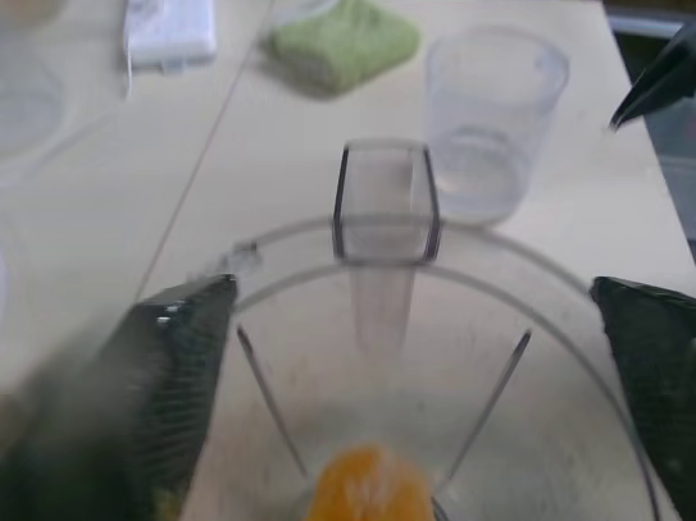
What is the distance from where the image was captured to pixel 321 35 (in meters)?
0.47

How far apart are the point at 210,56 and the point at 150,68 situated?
0.193ft

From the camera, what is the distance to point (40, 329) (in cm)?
32.2

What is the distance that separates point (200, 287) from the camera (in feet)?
0.29

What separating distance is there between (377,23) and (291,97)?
12.3 cm

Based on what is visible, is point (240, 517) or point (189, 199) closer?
point (240, 517)

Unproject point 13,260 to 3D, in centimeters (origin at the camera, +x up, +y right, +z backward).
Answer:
(0.0, -23.2, -35.4)

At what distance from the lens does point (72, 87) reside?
477 millimetres

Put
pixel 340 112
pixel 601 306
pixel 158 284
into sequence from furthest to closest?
1. pixel 340 112
2. pixel 158 284
3. pixel 601 306

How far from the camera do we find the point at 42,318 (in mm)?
326

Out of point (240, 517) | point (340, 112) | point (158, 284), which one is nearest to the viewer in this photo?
point (240, 517)

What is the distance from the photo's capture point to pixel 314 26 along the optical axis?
477 mm

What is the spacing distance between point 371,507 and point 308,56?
1.275 ft

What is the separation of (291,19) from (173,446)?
0.49m

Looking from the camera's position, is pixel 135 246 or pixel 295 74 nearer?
pixel 135 246

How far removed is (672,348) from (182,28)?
1.743 feet

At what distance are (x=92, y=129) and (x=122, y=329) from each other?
0.43 metres

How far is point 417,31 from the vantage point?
1.644 ft

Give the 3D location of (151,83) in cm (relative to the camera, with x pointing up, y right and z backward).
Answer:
(16.9, -18.7, -48.1)

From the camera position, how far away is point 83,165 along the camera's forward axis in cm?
41.2

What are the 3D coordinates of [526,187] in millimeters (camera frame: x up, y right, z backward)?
(57, 137, -383)

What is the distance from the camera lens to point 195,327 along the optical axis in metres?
0.08
